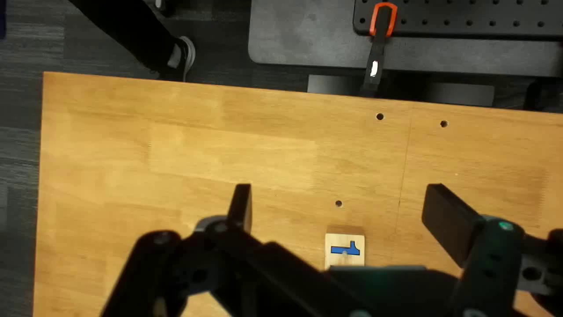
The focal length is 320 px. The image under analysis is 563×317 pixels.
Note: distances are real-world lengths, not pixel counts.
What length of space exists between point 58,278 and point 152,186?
0.255 m

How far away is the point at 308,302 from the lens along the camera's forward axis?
73mm

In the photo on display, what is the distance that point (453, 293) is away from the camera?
0.079 meters

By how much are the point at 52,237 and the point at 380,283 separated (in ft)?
2.140

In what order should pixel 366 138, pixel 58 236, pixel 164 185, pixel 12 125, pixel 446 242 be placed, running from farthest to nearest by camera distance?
1. pixel 12 125
2. pixel 58 236
3. pixel 164 185
4. pixel 366 138
5. pixel 446 242

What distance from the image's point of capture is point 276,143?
0.470 meters

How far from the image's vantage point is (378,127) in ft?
1.435

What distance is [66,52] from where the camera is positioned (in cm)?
138.9

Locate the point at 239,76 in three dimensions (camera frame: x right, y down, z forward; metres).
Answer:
(-0.162, -0.319, 1.231)

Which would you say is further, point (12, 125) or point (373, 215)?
point (12, 125)

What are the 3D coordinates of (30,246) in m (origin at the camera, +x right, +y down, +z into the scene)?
(-1.155, 0.397, 1.482)

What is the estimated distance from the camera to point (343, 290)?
0.075 meters

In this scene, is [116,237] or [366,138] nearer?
[366,138]

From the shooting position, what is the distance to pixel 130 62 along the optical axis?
1314 millimetres

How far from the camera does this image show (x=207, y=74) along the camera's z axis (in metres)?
1.260

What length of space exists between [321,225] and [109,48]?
1293mm

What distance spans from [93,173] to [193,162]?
185 millimetres

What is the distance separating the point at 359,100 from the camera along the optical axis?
443 mm

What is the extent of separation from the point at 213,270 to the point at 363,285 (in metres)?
0.053

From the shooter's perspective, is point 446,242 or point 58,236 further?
point 58,236

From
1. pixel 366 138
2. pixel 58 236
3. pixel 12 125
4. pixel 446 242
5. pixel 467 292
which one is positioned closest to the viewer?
pixel 467 292

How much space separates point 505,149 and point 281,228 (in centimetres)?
31.0

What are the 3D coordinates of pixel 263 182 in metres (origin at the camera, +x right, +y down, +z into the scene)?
(-0.028, 0.032, 0.476)
